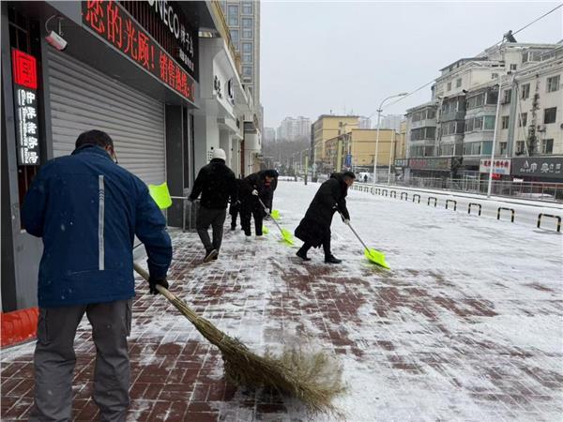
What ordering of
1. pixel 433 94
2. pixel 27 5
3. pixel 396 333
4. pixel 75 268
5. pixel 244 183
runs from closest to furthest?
pixel 75 268 → pixel 27 5 → pixel 396 333 → pixel 244 183 → pixel 433 94

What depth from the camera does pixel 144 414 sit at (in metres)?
2.69

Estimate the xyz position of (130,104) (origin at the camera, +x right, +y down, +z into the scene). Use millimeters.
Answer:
(-2748, -1943, 7473)

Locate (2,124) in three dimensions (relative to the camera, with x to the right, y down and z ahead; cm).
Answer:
(-229, -71, 337)

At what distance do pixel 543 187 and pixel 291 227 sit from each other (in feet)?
83.6

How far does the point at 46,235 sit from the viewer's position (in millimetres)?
2219

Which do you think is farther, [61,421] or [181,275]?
[181,275]

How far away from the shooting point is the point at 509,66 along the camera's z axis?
43.7 meters

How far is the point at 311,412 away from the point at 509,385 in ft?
5.37

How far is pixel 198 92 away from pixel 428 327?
823 centimetres

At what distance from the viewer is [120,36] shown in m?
5.06

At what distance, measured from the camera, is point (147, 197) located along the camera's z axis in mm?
2434

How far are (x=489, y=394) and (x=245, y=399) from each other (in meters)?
1.82

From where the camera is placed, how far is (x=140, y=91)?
26.0ft

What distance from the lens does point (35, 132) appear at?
12.4ft

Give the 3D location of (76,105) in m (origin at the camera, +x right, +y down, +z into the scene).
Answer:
(-2.63, -1.35, 5.25)

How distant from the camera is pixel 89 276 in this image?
2.20 meters

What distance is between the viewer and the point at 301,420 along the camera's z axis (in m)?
2.69

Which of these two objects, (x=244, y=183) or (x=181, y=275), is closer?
(x=181, y=275)

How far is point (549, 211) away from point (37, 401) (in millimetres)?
24122

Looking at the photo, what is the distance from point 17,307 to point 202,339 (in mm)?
1668

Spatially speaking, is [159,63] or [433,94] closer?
[159,63]

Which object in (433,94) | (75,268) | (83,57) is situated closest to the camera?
(75,268)
